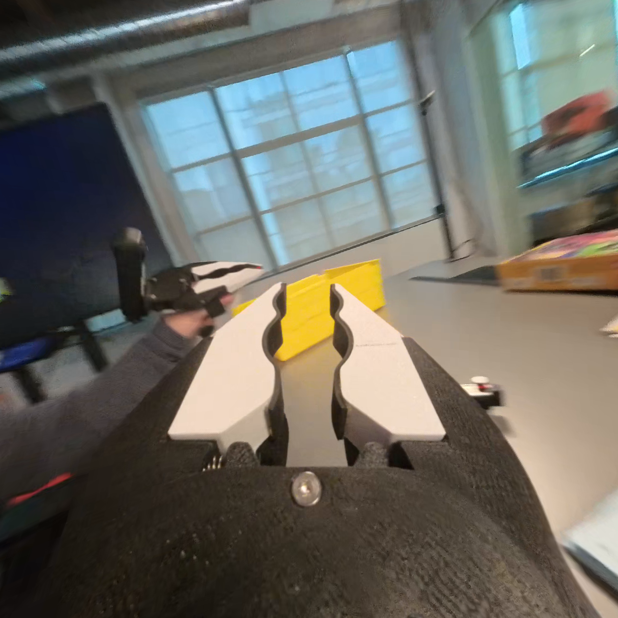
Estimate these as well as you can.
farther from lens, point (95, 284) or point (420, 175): point (420, 175)
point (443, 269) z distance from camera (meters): 0.7
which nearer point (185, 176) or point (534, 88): point (185, 176)
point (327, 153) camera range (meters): 3.0
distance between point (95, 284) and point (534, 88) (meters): 5.1
